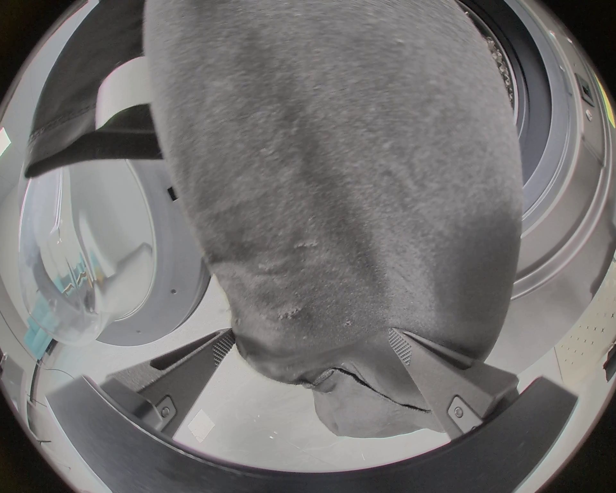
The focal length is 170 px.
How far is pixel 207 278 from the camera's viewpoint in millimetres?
231

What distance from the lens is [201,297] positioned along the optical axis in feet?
0.77

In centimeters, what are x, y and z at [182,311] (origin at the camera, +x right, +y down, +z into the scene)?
(-20.4, 10.6, 22.0)

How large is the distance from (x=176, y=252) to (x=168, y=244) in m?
0.01

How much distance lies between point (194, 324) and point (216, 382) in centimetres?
24.8

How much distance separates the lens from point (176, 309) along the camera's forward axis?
0.701 ft

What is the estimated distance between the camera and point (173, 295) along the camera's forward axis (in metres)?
0.20

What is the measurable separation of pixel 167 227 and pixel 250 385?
1.337 feet

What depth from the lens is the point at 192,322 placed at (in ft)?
0.84

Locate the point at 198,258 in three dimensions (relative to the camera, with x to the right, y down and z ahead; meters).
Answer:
(-0.152, 0.018, 0.204)

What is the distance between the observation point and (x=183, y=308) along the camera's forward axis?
0.22m

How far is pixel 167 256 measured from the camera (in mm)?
184

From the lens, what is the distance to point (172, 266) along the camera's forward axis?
0.628 feet

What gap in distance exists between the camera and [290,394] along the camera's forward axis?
0.30m

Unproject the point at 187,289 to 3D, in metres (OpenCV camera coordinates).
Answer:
(-0.181, 0.064, 0.212)
